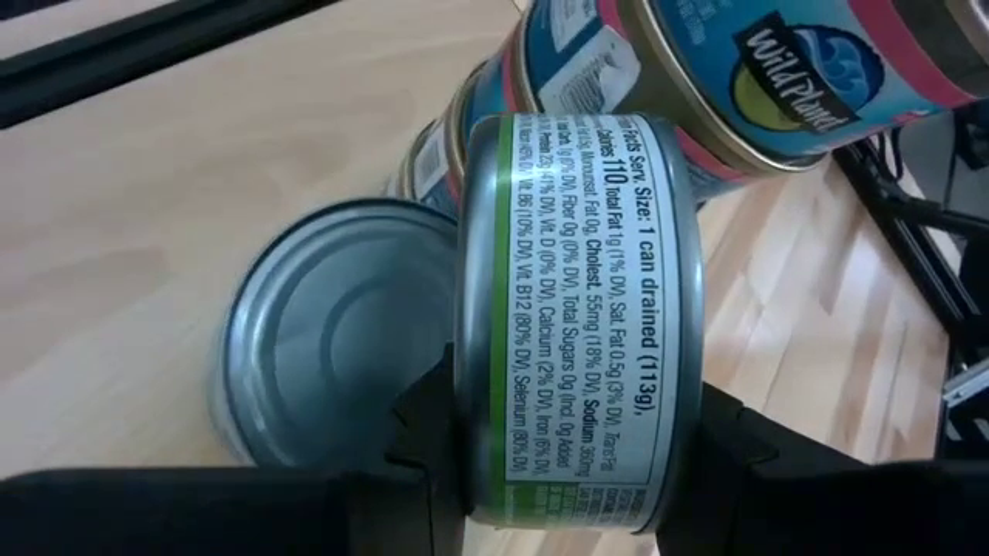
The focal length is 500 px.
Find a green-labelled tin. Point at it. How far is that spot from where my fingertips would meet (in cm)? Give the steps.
Where the fingertips would meet: at (545, 370), depth ~ 11.0 cm
Green-labelled tin: at (580, 315), depth ~ 7.1 cm
Ahead = object depth - fingertip depth = 7.1 - 11.0 = -3.9 cm
Right of the fingertips ~ 0.1 cm
Down from the fingertips ~ -1.4 cm
Straight-line distance = sqrt(ahead**2 + right**2 + down**2) = sqrt((-3.9)**2 + 0.1**2 + (-1.4)**2) = 4.1 cm
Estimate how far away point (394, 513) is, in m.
0.049
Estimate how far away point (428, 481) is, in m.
0.060
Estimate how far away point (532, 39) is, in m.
0.131
